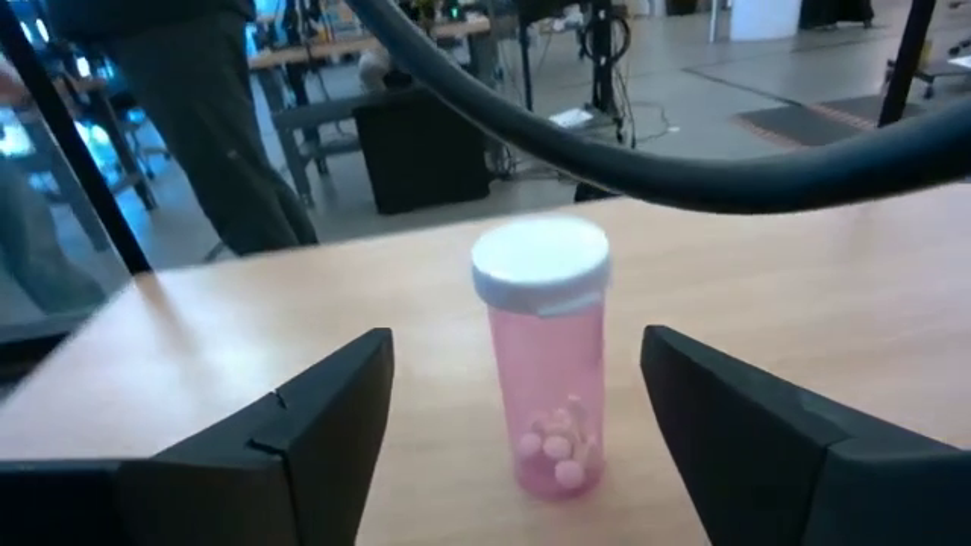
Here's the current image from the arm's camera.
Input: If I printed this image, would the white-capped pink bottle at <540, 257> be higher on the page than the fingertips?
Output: yes
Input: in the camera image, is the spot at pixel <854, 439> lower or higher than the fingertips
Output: lower
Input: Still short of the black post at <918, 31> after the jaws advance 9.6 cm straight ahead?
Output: yes
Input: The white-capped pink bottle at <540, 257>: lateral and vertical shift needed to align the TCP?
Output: right 0.0 cm, up 2.6 cm
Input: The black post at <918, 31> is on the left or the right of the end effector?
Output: right
